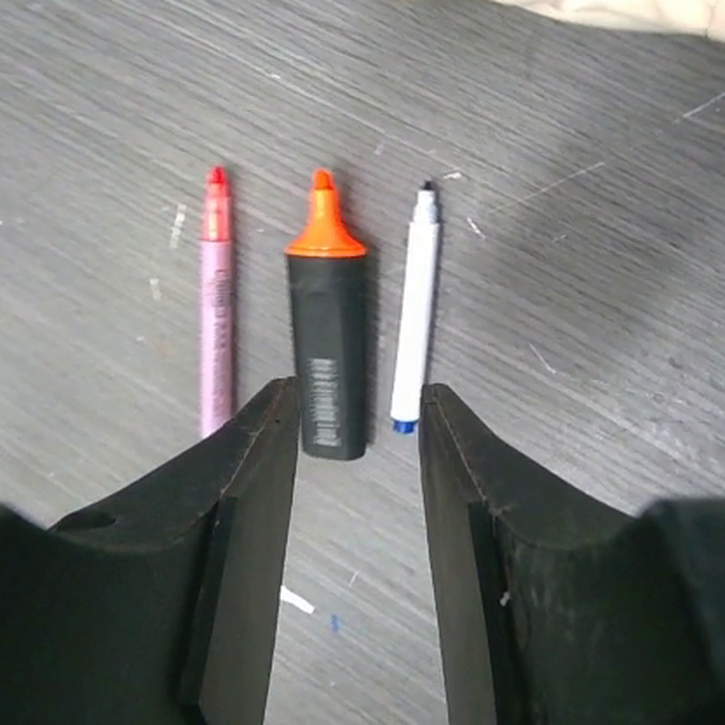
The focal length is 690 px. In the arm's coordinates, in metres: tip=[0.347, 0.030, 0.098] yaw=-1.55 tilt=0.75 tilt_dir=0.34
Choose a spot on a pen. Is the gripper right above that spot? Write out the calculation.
Pen: pixel (328, 272)
Where the gripper would land: (428, 328)
Offset right in the image ~ -0.031 m
Offset up in the image ~ 0.019 m
Image right, in the arm's axes = (cos(yaw), sin(yaw)) = (cos(-1.55), sin(-1.55)) = (0.021, -1.000)
Image up, in the arm's axes = (-sin(yaw), cos(yaw)) = (1.000, 0.021)
Move = offset right * image right + offset up * image up = -0.031 * (0.021, -1.000) + 0.019 * (1.000, 0.021) = (0.018, 0.031) m
New position = tip + move = (0.347, 0.030) + (0.018, 0.031) = (0.365, 0.061) m
Length of the move = sqrt(0.018**2 + 0.031**2) = 0.036 m
Lined up (within 0.02 m)? 0.036 >= 0.02, so no
